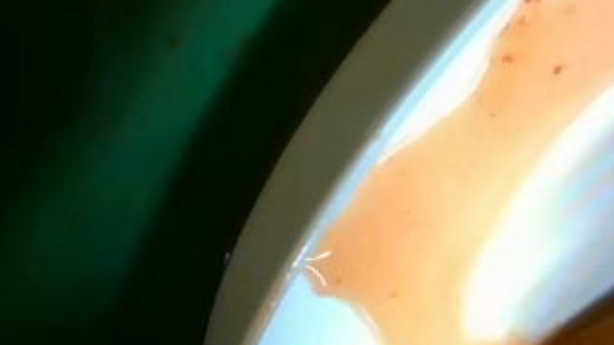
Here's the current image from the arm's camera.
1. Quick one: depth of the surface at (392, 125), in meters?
0.079 meters
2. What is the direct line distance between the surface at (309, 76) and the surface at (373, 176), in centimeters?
1.6 centimeters
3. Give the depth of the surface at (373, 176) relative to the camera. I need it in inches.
3.2 inches
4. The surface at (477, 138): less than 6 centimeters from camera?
no
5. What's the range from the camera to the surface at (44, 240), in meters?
0.066 meters
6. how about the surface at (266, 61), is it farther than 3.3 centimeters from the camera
yes
